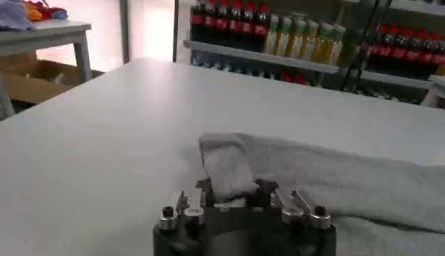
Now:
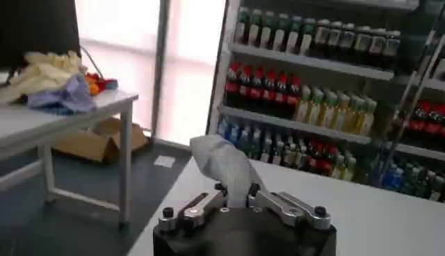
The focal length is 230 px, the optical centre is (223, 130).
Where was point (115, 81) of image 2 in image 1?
[63, 10]
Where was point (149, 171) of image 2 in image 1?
hidden
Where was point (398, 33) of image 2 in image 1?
out of view
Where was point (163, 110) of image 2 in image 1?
[134, 56]
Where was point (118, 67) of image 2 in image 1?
[79, 9]
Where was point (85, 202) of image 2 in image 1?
hidden
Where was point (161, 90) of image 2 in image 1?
[129, 34]
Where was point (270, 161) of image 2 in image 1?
hidden
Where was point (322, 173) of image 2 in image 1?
hidden
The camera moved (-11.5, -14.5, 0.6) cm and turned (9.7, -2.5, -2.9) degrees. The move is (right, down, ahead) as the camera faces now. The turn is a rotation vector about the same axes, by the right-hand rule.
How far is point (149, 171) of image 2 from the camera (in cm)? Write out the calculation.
Same point in image 1: hidden, so can't triangulate
Depth ≈ 182.7 cm
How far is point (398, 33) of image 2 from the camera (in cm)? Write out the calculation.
Same point in image 1: out of view, so can't triangulate
Depth ≈ 115.9 cm
